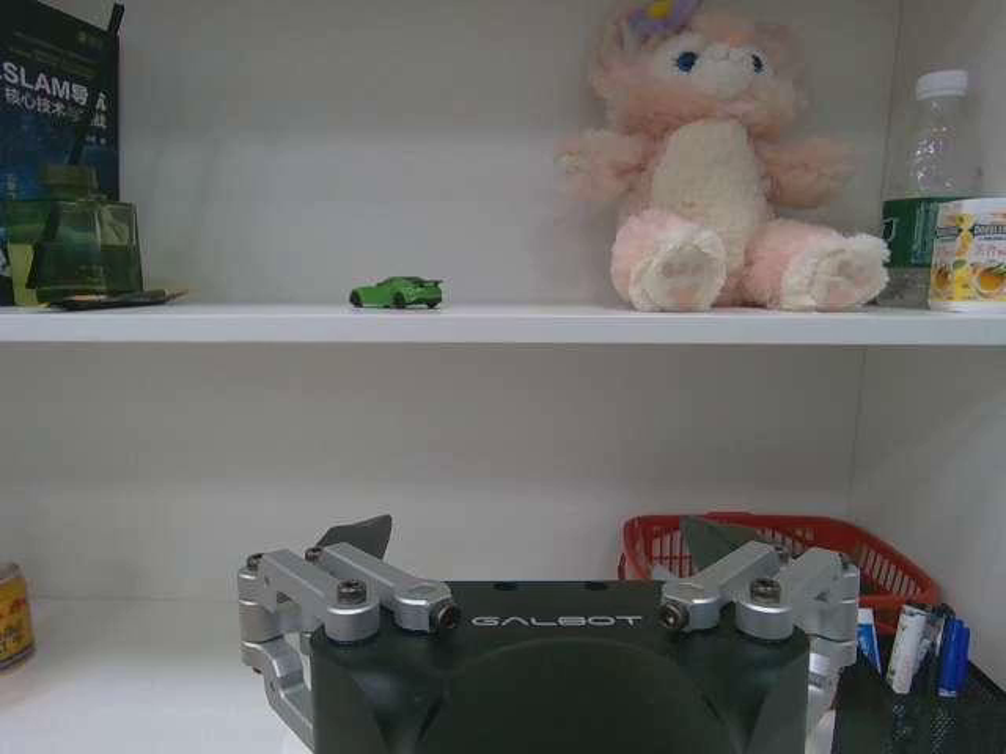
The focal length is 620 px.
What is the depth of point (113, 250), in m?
0.524
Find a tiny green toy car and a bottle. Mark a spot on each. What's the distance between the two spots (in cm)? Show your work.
Tiny green toy car: pixel (396, 291), depth ≈ 47.0 cm
Bottle: pixel (937, 172), depth ≈ 47.3 cm
Difference in the image plane ≈ 42.7 cm
Depth difference = 47.3 − 47.0 = 0.3 cm
Total distance = √(difference in the image plane² + depth difference²) = √(42.7² + 0.3²) = 42.7 cm
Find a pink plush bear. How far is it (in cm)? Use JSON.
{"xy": [700, 95], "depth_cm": 50.1}
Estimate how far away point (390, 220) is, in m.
0.630
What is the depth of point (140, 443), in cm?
68.0
